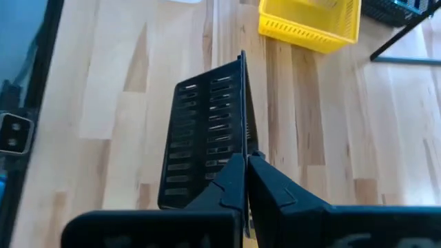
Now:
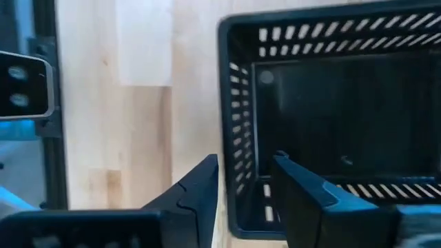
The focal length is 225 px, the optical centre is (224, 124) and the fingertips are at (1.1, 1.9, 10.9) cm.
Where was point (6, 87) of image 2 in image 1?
[7, 134]
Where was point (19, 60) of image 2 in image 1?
[18, 120]
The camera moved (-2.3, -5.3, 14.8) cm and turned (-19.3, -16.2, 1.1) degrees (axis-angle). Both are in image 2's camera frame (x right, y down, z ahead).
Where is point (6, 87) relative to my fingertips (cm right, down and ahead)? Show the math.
In image 1: (7, 134)
Lens distortion: small
With the camera's turn undone = (7, 134) rotated by (19.3, 16.2, -1.1) degrees = (100, 64)
Shift in x = 100 - 6 = 94 px
Pixels from centre = 100 - 224 = -124 px
Depth = (focal length * move right - pixels from centre * move ahead) / shift = (225 * (-2.3) - (-124) * 14.8) / 94 = (-517.5 - (-1835.2)) / 94 = 1317.7 / 94 = 14.0 cm
Right of the camera = (x - centre x) * depth / focal length = (6 - 224) * 14.0 / 225 = -13.6 cm
Down from the camera = (y - centre y) * depth / focal length = (87 - 124) * 14.0 / 225 = -2.3 cm
Offset = (right, down, depth) - fingertips = (-13.6, -2.3, 14.0) - (1.1, 1.9, 10.9) = (-14.7, -4.2, 3.1) cm
Is that point where the fingertips would close? no
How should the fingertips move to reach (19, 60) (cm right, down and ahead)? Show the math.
In image 1: (18, 120)
Lens distortion: small
With the camera's turn undone = (18, 120) rotated by (19.3, 16.2, -1.1) degrees = (105, 51)
Shift in x = 105 - 19 = 86 px
Pixels from centre = 105 - 224 = -119 px
Depth = (focal length * move right - pixels from centre * move ahead) / shift = (225 * (-2.3) - (-119) * 14.8) / 86 = (-517.5 - (-1761.2)) / 86 = 1243.7 / 86 = 14.5 cm
Right of the camera ~ -13.4 cm
Down from the camera ~ -4.2 cm
Offset = (right, down, depth) - fingertips = (-13.4, -4.2, 14.5) - (1.1, 1.9, 10.9) = (-14.5, -6.1, 3.6) cm
Is that point where the fingertips would close? no
